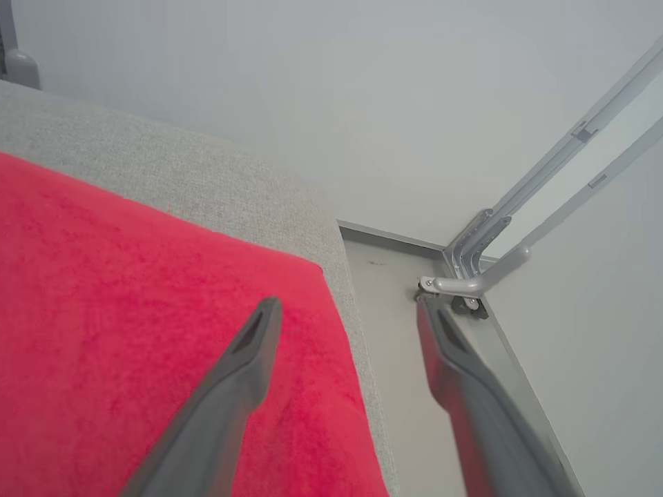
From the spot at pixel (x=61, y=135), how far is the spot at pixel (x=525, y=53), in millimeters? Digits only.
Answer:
639
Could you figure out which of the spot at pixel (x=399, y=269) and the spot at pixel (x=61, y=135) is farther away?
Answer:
spot at pixel (x=399, y=269)
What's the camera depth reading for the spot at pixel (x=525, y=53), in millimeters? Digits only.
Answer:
557
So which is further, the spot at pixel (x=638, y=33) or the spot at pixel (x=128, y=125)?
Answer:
spot at pixel (x=638, y=33)
